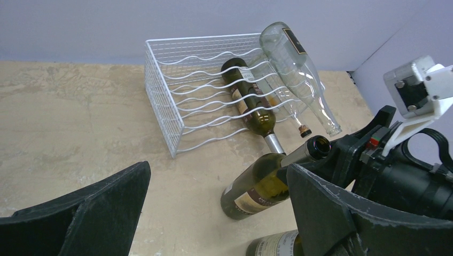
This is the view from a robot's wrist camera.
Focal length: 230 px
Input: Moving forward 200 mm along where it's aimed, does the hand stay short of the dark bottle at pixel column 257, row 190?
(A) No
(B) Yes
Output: A
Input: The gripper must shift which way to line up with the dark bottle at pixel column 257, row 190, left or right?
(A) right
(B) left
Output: A
